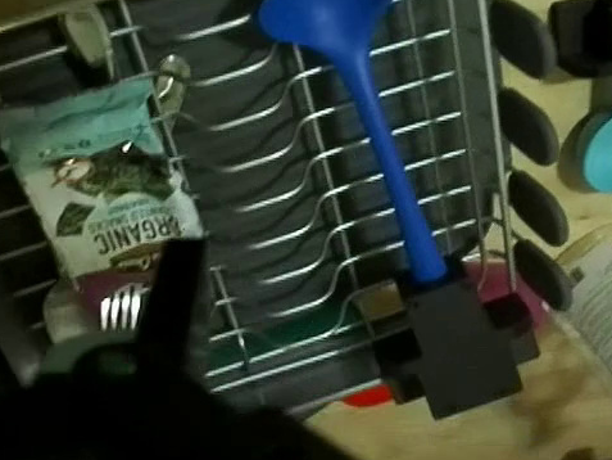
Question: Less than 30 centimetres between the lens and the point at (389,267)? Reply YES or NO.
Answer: NO.

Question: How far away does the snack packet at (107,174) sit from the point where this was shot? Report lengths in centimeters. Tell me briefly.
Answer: 52.6 centimetres.

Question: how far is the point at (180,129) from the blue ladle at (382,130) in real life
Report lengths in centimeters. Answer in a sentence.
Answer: That's roughly 12.4 centimetres.

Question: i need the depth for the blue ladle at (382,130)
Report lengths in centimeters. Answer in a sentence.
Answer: The blue ladle at (382,130) sits about 55.9 centimetres away.

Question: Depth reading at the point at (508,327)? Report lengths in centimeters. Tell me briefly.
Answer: Roughly 58.0 centimetres from the viewpoint.

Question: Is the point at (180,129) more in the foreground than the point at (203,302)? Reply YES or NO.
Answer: NO.

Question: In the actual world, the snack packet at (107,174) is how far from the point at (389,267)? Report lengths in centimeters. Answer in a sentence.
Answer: I'd say 23.9 centimetres.

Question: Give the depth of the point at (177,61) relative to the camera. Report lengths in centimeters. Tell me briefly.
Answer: Around 55.1 centimetres.

